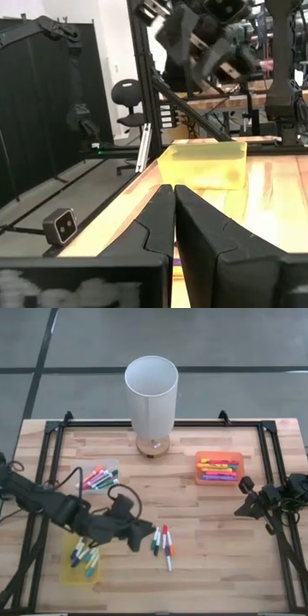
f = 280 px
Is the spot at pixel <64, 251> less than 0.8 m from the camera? yes
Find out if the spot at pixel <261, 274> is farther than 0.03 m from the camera yes
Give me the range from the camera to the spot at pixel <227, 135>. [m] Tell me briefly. That's 0.734 m.
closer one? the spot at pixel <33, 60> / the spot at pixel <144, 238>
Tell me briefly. The spot at pixel <144, 238>, by the look of it.
